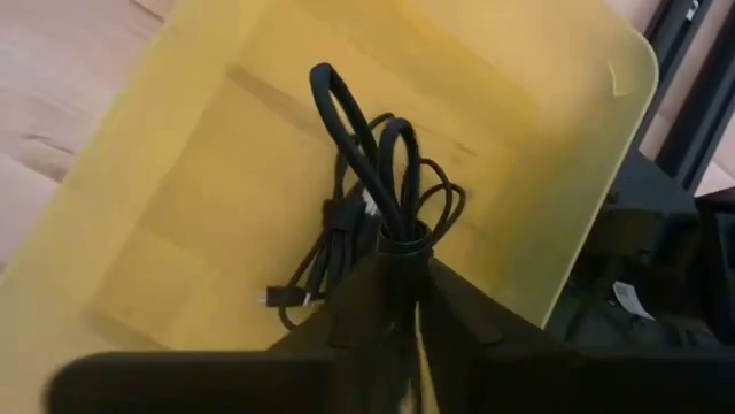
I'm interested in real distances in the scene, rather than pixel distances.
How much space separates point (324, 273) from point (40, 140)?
14.7 cm

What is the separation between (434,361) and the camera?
0.086m

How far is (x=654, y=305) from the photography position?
171mm

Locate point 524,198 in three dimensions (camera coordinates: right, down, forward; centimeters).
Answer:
(9.9, -0.7, 23.1)

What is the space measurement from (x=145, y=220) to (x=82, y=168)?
3.7 cm

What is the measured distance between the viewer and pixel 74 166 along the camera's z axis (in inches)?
7.01

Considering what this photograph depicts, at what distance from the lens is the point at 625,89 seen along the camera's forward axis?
0.190 meters

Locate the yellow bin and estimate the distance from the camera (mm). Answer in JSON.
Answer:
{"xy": [207, 183], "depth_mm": 192}

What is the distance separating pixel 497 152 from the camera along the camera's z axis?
9.11 inches

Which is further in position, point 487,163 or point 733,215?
point 487,163

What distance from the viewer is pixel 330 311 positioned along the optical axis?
0.072 meters

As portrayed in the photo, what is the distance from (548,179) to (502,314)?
0.618 ft

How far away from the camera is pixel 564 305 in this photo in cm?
22.8

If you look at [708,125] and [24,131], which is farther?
[708,125]

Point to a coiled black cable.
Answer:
(378,192)

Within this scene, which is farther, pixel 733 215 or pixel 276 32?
pixel 276 32

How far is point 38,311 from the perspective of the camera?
0.177 meters

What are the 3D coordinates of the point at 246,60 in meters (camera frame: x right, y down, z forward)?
(-0.062, -0.078, 0.195)

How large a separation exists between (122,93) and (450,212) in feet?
0.593
